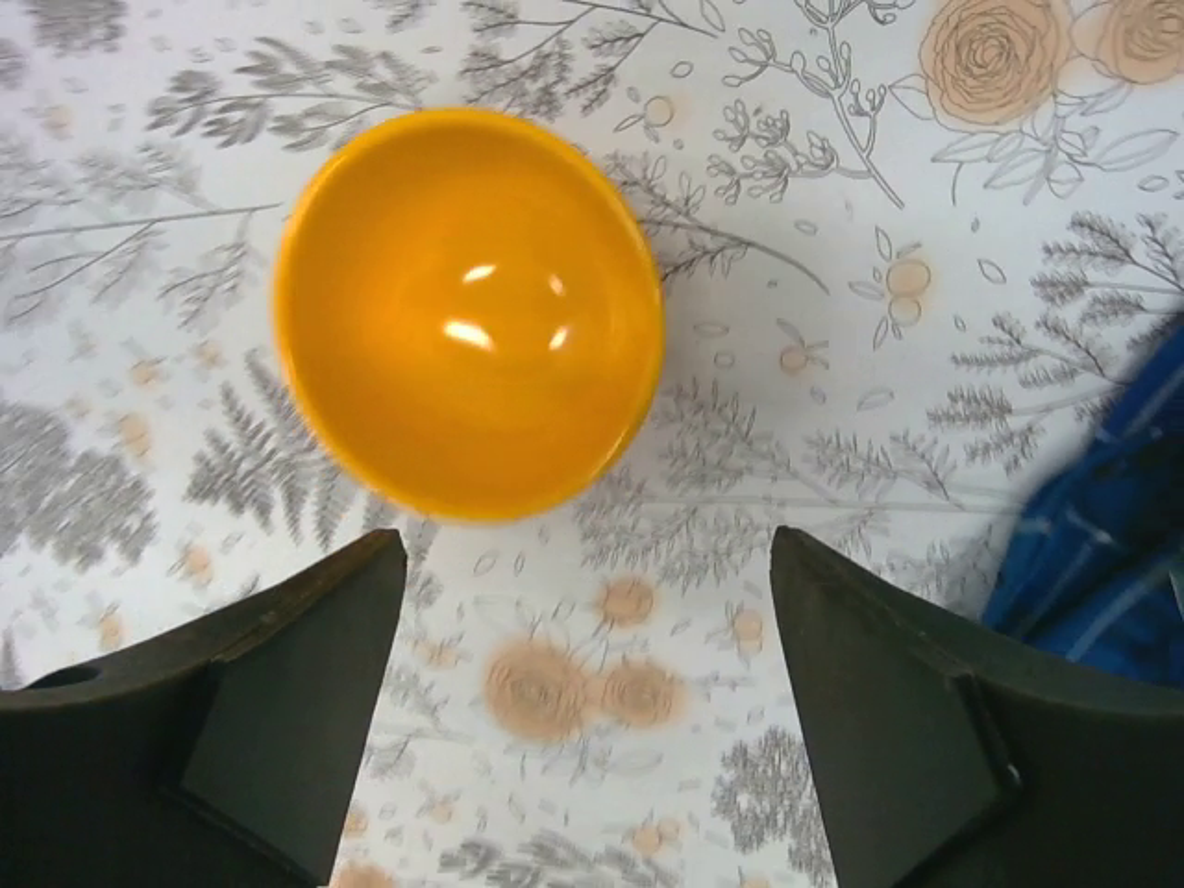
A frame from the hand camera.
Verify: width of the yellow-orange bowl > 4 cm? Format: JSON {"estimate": true}
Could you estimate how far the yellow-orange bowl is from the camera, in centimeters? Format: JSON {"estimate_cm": 23.8}
